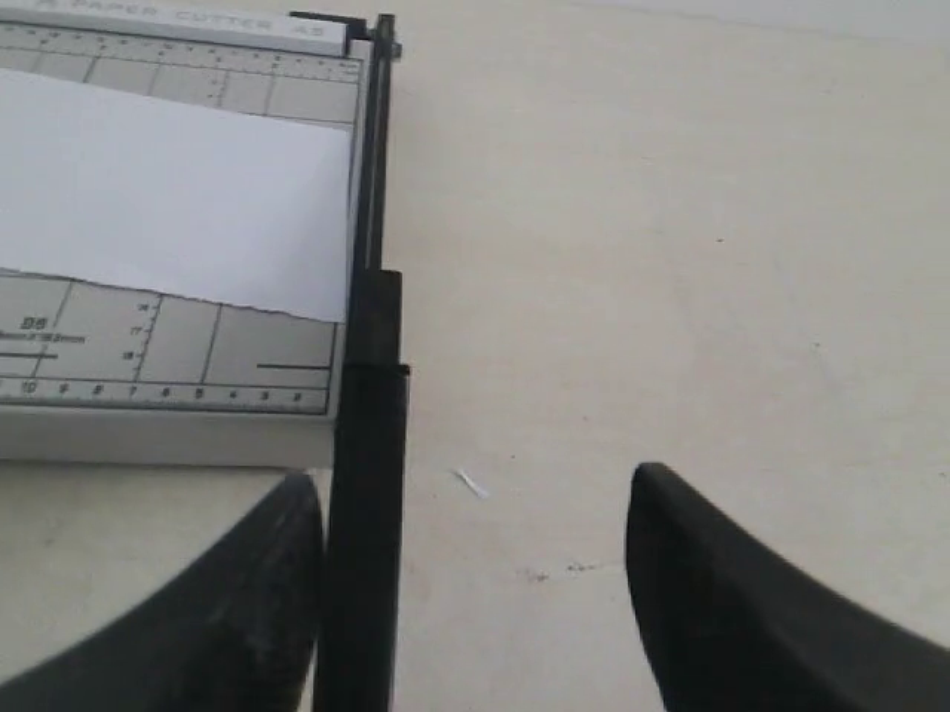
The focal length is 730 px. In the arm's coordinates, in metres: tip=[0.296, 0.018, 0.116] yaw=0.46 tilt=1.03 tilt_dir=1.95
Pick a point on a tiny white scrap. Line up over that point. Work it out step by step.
Tiny white scrap: pixel (471, 484)
Where the gripper would land: (408, 706)
Offset right in the image ≈ 0.019 m
Offset up in the image ≈ 0.074 m
Image right, in the arm's axes = (cos(yaw), sin(yaw)) = (cos(0.46), sin(0.46)) = (0.896, 0.444)
Image up, in the arm's axes = (-sin(yaw), cos(yaw)) = (-0.444, 0.896)
Move = offset right × image right + offset up × image up = 0.019 × (0.896, 0.444) + 0.074 × (-0.444, 0.896) = (-0.016, 0.075) m
New position = tip + move = (0.296, 0.018) + (-0.016, 0.075) = (0.280, 0.093) m
Length of the move = √((-0.016)² + 0.075²) = 0.077 m
Lined up before the move (within 0.02 m)? 0.077 ≥ 0.02, so no
